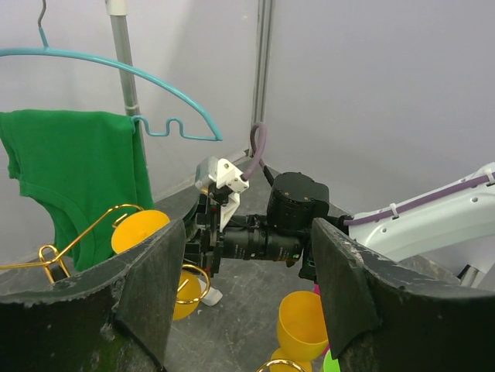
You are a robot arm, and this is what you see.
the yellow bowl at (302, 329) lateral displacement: 8 cm to the right
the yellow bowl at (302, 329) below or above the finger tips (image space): below
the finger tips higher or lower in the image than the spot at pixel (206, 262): higher
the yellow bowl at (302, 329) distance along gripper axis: 5 cm
